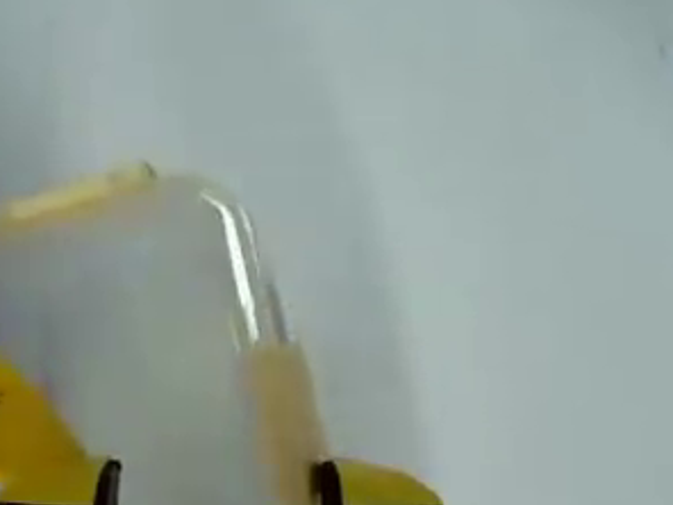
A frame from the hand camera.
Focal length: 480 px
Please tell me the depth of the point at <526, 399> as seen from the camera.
19.7 centimeters.
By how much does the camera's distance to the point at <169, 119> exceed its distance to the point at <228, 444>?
3.2 centimeters.
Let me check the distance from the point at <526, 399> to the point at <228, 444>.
13.1 centimeters.
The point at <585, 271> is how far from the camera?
21.3 centimeters.
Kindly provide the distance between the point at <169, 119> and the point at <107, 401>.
13.7 centimeters.
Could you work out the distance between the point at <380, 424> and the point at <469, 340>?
5.2 centimeters.
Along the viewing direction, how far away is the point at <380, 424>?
19.1 centimeters.
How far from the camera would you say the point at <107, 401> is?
18.5 centimeters.
